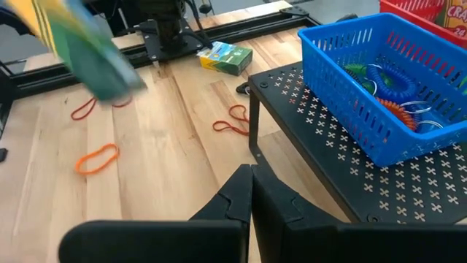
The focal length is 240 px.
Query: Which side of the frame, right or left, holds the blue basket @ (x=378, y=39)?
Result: right
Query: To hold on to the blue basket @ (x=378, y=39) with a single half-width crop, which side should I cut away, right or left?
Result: left
